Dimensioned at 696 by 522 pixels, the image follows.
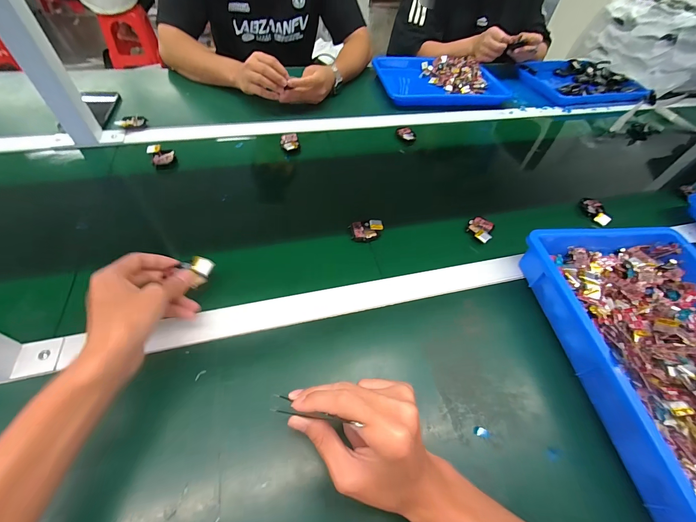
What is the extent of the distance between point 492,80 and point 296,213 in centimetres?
68.9

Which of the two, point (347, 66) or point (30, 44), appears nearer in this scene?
point (30, 44)

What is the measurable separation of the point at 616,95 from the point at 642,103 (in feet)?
0.265

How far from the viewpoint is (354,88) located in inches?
31.37

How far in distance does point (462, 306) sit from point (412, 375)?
0.121 meters

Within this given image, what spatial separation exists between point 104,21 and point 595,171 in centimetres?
300.7

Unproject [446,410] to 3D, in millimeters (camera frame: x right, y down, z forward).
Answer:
(110, 168, 337)

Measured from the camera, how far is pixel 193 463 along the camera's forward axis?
29.0 cm

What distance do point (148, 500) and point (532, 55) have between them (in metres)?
1.232

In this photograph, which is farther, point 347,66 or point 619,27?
point 619,27

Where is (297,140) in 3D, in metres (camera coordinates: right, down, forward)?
(-0.103, -0.244, 0.609)

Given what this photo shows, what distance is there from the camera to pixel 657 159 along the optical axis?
1.246m

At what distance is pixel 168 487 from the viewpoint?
0.279 metres

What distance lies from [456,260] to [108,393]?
458mm

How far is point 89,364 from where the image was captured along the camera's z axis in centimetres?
24.5

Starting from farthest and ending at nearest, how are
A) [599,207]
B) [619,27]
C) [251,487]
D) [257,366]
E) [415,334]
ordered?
[619,27], [599,207], [415,334], [257,366], [251,487]

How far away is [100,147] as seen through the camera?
56.9cm

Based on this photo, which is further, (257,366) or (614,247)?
(614,247)

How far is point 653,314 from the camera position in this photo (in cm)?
37.7

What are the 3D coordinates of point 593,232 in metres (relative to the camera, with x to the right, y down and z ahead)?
(0.379, -0.044, 0.464)

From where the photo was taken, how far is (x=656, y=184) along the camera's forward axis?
1278 millimetres

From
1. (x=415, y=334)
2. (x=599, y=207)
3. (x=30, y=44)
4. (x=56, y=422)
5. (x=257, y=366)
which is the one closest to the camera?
(x=56, y=422)

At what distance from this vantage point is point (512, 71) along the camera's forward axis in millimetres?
926
